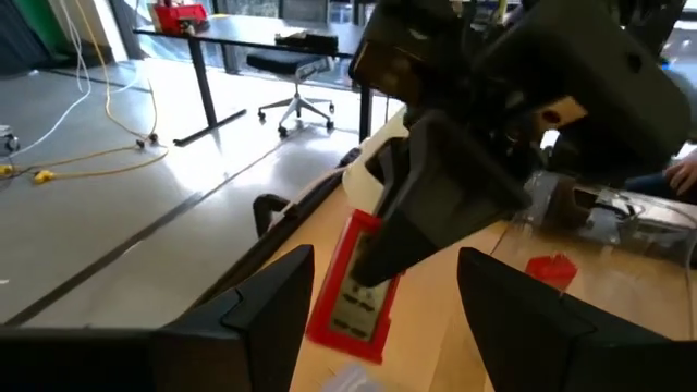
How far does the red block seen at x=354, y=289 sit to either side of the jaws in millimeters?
left: 9mm

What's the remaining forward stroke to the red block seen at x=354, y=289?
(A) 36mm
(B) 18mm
A

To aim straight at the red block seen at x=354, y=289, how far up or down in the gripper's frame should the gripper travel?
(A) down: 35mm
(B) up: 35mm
A

